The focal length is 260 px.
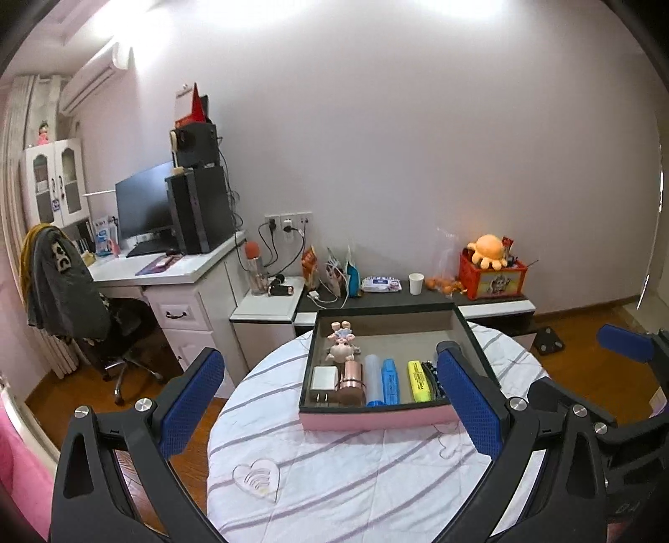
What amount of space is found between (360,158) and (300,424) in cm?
112.0

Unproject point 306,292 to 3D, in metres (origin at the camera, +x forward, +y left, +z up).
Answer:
(1.309, 0.114, -0.086)

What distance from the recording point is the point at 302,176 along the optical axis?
3.893 ft

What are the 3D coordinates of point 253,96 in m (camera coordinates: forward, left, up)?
(1.023, 0.378, 0.898)

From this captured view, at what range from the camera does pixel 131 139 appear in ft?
3.663

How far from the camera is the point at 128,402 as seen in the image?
3.463ft

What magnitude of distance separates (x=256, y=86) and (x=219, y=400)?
5.372 feet

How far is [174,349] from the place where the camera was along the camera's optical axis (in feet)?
3.360

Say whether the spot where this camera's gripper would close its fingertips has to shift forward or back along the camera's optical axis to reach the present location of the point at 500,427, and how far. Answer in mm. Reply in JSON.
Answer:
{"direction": "back", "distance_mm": 75}

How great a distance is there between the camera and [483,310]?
102.2 cm

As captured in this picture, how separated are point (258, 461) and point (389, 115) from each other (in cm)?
130.3

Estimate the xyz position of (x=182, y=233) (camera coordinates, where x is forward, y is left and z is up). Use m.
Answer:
(0.987, 0.641, 0.184)

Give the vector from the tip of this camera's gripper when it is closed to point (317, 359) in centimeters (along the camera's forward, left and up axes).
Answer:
(30.2, 1.9, -11.2)

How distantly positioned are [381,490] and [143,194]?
62.16 inches

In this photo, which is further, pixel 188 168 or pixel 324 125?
pixel 324 125

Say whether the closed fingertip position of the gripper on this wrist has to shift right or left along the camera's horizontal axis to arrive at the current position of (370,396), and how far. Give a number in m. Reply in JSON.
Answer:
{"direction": "right", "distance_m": 0.061}

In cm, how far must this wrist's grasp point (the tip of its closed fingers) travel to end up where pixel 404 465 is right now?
25.7

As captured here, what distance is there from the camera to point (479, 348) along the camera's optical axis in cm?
35.2

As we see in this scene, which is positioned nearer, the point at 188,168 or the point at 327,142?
the point at 188,168

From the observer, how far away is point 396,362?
1.381 feet

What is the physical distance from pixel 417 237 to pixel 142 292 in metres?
1.318

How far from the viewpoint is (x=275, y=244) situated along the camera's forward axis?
1.324 m

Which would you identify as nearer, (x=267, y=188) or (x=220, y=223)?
(x=220, y=223)

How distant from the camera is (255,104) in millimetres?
1042

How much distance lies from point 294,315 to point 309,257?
0.301 meters
